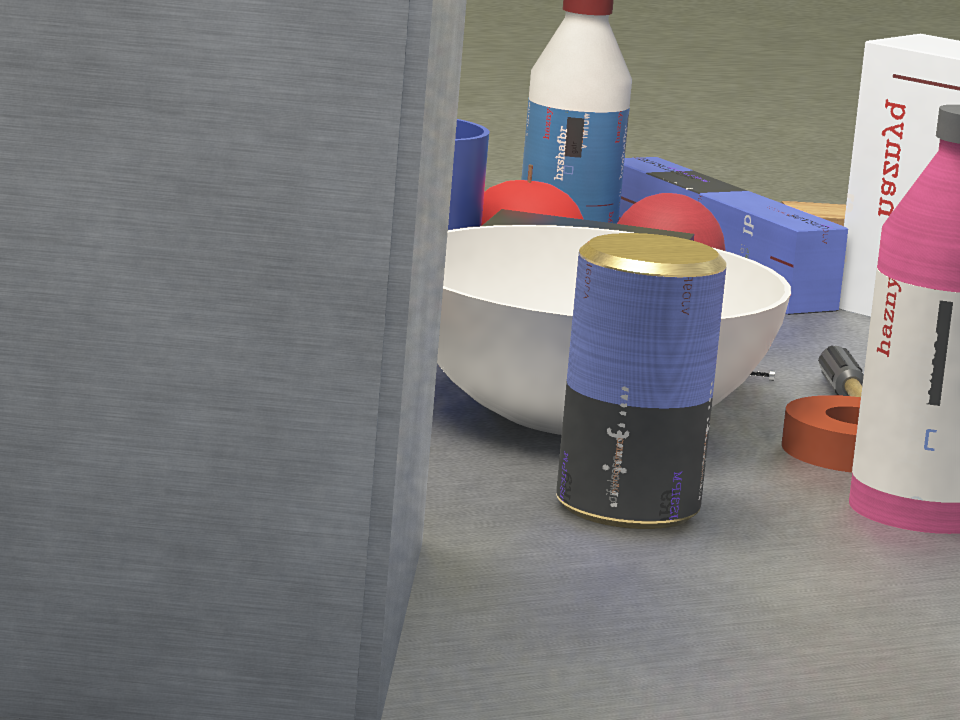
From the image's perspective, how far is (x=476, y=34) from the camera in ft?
8.743

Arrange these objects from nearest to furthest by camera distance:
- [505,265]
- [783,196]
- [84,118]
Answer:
[84,118], [505,265], [783,196]

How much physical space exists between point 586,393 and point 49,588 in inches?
13.50

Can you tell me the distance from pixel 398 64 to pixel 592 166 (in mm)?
785

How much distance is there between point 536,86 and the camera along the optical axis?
1.764 m

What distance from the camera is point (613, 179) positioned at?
1774 mm

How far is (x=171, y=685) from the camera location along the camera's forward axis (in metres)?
1.045

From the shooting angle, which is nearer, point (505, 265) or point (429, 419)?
point (429, 419)

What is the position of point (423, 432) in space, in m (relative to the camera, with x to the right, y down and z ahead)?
(-0.023, 0.029, 1.194)

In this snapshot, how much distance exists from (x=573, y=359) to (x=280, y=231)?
338 mm

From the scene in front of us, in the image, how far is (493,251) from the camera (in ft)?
5.088

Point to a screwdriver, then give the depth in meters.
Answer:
(841,371), 1.554 meters

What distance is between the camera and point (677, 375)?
1.299 metres

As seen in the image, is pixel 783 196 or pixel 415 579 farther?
pixel 783 196

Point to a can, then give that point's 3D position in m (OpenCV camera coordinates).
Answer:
(640,379), at (0.070, 0.009, 1.296)

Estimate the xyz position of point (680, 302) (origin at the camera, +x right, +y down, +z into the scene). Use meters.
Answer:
(0.088, -0.025, 1.289)

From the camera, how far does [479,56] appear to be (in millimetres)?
2547

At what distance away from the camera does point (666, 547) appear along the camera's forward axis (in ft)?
4.253

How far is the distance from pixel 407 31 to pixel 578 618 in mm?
310
